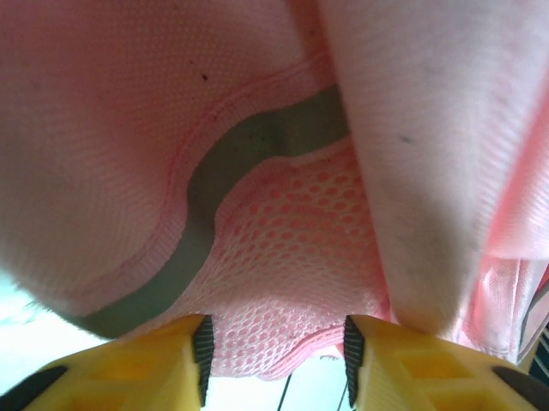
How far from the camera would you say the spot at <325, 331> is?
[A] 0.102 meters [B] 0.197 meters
A
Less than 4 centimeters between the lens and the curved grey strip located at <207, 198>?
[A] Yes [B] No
B
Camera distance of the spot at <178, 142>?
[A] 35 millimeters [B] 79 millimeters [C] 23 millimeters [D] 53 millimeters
B
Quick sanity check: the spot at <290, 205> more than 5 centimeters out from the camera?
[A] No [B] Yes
B
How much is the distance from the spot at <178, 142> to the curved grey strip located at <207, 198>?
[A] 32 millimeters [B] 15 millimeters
B
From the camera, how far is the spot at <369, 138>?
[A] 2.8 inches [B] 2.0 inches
A
